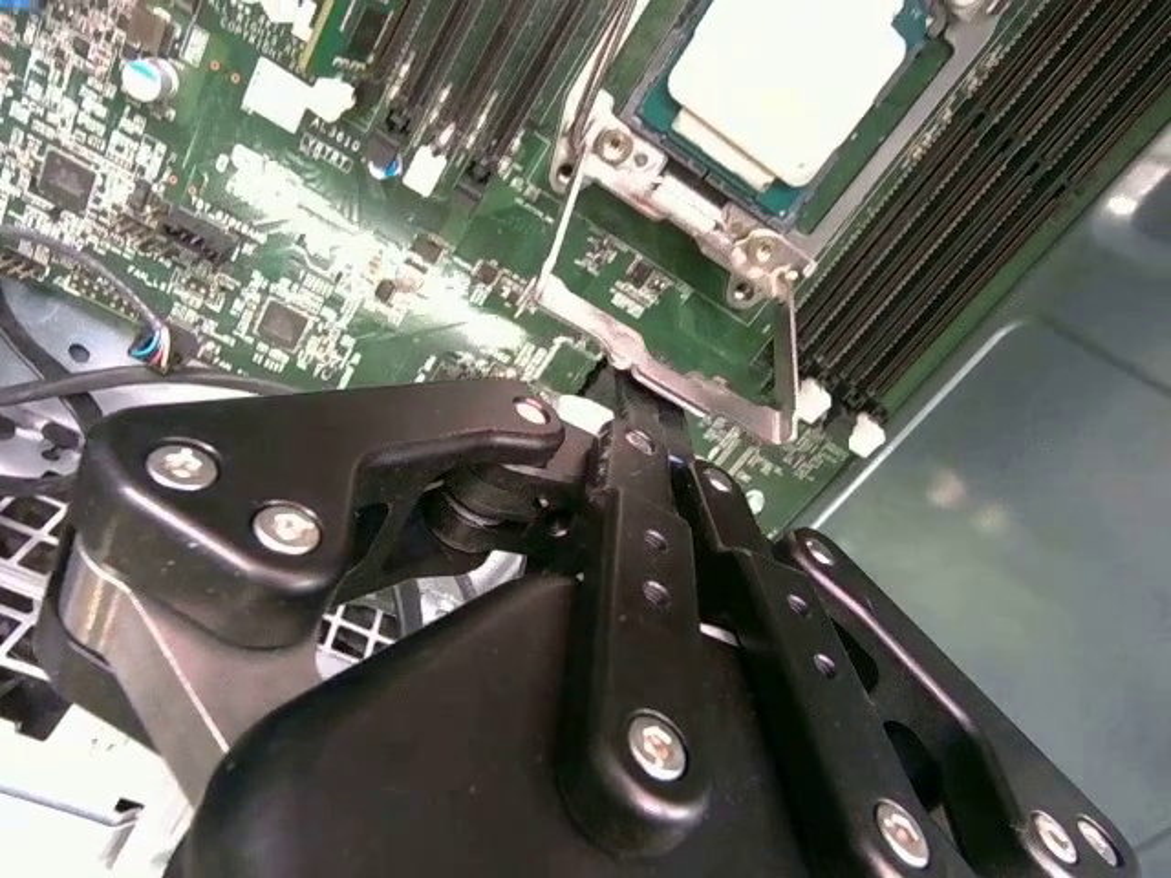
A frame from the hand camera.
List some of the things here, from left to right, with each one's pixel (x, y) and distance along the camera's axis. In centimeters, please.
1. black cable: [83, 408], 19.1 cm
2. black cable: [92, 381], 18.5 cm
3. black cable: [94, 266], 18.6 cm
4. green motherboard: [132, 136], 17.0 cm

